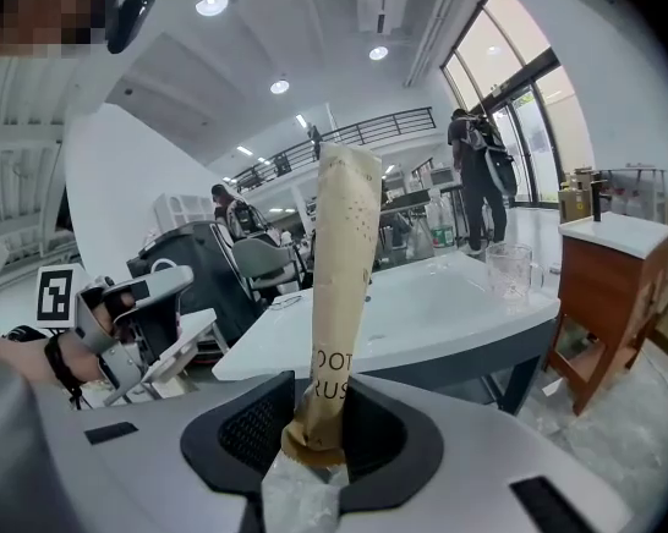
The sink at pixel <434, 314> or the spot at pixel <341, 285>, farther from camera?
The more distant is the sink at pixel <434, 314>.
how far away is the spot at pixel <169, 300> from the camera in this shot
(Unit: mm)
Approximately 179 millimeters.
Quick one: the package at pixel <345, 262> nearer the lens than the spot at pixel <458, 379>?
yes
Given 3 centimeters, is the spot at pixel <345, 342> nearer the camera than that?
no
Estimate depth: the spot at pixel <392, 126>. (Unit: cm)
Estimated at 486.7 centimeters.
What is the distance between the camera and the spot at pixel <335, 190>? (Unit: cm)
Looks like 7.6 centimeters.
